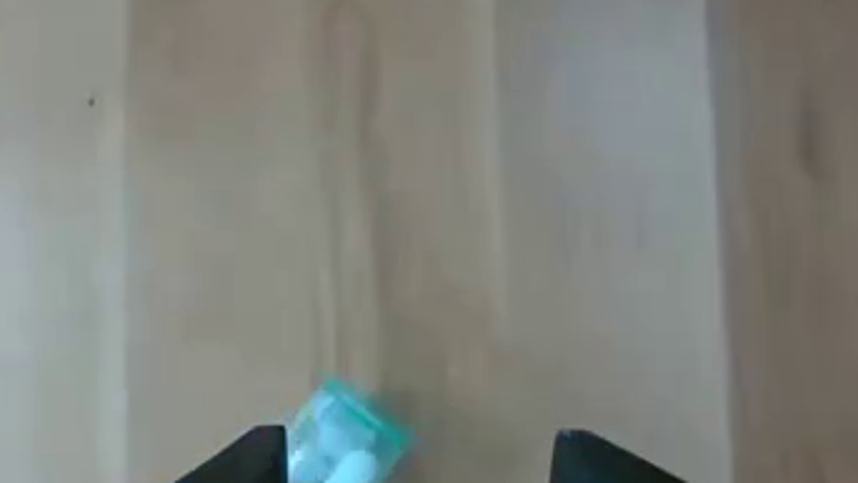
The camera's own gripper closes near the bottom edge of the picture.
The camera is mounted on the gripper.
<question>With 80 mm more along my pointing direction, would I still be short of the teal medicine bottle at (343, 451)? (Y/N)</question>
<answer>N</answer>
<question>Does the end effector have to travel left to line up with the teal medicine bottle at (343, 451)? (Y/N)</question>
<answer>Y</answer>
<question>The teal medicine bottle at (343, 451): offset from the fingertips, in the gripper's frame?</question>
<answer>left 14 mm; down 28 mm; forward 56 mm</answer>
